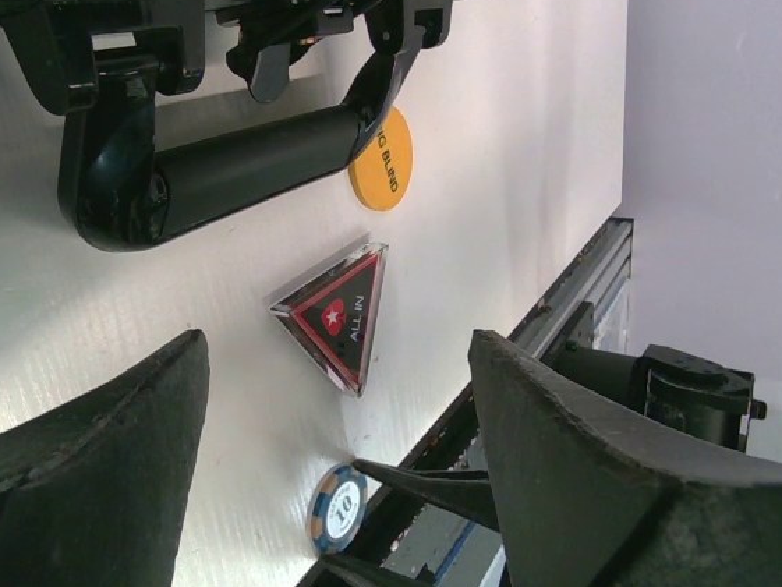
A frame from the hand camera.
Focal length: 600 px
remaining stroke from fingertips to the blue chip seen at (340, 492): 0.014 metres
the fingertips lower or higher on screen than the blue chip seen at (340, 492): higher
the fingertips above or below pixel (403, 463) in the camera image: above
